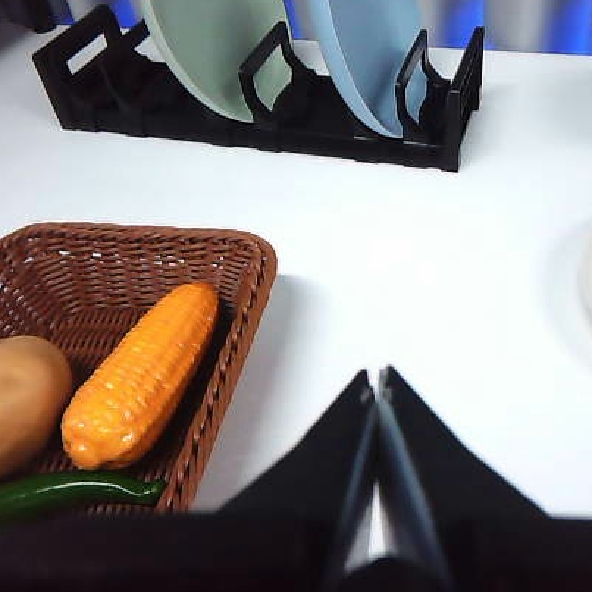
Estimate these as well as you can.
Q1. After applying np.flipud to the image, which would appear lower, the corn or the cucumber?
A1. the corn

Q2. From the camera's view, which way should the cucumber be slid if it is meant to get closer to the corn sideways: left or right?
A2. right

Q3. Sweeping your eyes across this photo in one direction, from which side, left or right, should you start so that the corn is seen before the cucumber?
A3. right

